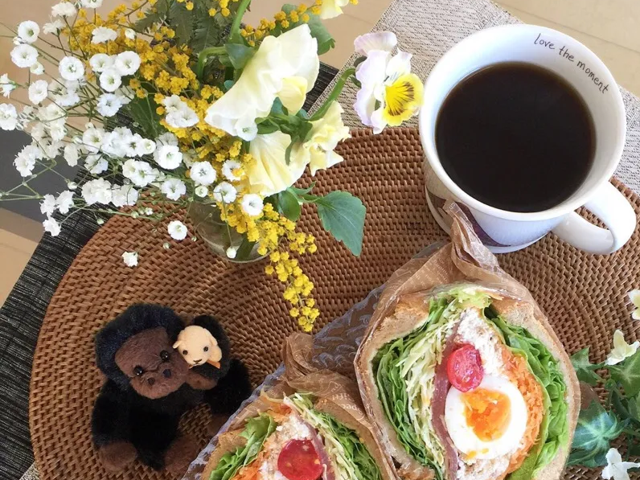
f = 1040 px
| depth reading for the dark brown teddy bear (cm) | 48.8 |
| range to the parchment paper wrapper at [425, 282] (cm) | 50.1 |
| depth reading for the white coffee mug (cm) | 47.7 |
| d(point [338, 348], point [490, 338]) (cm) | 8.5 |
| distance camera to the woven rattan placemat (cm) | 54.0 |
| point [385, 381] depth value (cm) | 49.3 |
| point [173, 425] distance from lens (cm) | 52.1 |
